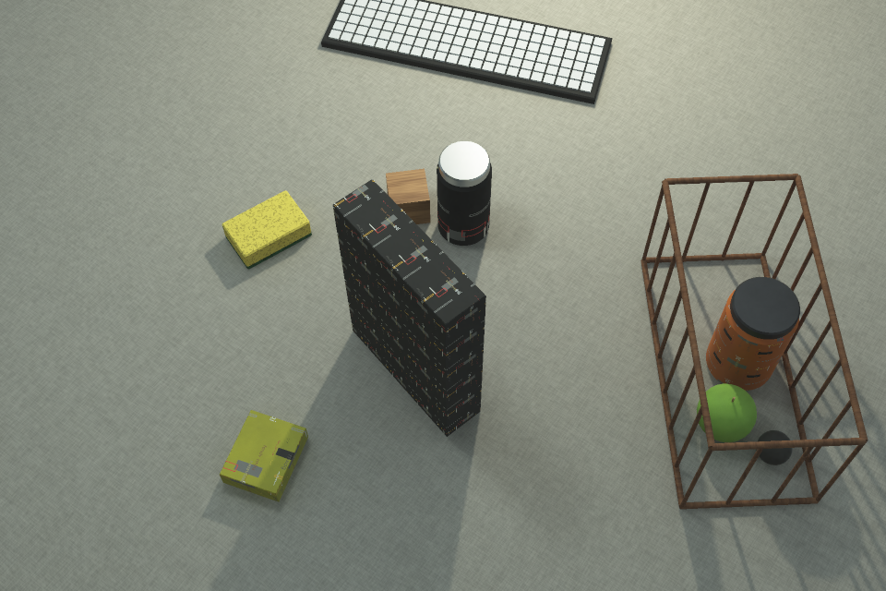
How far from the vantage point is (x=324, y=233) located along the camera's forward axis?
155.7cm

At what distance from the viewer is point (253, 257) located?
1.510 m

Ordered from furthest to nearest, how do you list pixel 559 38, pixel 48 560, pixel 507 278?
pixel 559 38, pixel 507 278, pixel 48 560

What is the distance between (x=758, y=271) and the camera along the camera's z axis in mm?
1519

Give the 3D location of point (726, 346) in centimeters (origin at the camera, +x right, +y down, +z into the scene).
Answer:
(34.8, 6.3, 136.2)

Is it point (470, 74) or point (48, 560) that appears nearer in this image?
point (48, 560)

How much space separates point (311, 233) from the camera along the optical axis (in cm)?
155.1

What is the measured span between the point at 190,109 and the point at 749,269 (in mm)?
852

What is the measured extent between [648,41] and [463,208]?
1.620ft

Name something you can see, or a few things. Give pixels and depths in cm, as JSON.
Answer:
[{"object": "ball", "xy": [774, 454], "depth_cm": 134.4}]

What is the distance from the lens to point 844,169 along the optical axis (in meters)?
1.607

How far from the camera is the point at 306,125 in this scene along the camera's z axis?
1.657 meters

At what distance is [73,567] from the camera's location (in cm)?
131.6

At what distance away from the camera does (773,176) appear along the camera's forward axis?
1367 mm

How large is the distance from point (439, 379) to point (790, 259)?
0.563m

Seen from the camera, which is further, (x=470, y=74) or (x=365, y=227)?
(x=470, y=74)

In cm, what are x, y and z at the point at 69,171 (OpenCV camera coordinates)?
(-54.4, -18.1, 161.6)

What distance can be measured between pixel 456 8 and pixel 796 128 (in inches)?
21.84
